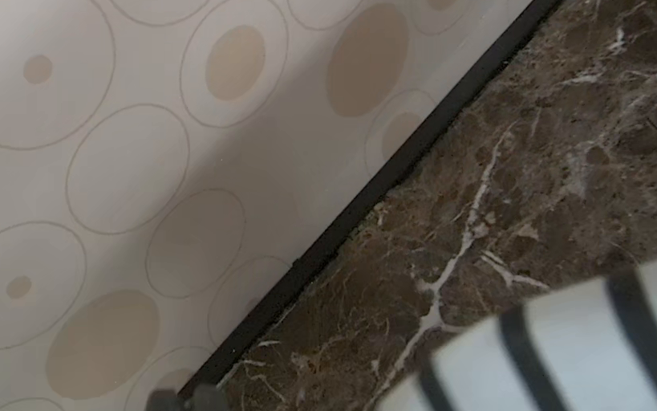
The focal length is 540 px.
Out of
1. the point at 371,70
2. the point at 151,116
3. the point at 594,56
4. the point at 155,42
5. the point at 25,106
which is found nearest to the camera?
the point at 25,106

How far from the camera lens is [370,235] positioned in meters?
0.543

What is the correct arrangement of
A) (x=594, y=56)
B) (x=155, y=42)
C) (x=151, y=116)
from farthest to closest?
1. (x=594, y=56)
2. (x=151, y=116)
3. (x=155, y=42)

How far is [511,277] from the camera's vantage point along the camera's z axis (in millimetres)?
498

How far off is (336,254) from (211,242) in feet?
0.427

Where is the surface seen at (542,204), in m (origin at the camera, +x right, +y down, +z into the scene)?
(0.169, -0.006, 0.518)

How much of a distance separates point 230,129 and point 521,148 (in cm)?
26.9

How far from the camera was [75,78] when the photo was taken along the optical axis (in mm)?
307

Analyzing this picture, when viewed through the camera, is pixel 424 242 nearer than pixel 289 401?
No

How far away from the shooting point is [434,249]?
523mm

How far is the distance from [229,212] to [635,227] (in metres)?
0.311

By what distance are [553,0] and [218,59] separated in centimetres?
41.4

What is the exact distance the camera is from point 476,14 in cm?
59.7

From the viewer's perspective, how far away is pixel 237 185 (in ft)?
1.546

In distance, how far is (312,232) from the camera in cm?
58.1

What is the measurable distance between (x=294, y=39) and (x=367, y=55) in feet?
0.323

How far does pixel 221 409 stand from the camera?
90 millimetres

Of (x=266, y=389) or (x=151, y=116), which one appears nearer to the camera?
(x=151, y=116)

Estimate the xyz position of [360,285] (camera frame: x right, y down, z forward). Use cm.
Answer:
(2.3, 6.4, 52.5)

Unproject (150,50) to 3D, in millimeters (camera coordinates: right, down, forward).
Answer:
(-118, -96, 338)

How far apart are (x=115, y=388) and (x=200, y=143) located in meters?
0.231

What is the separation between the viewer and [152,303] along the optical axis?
0.467 m
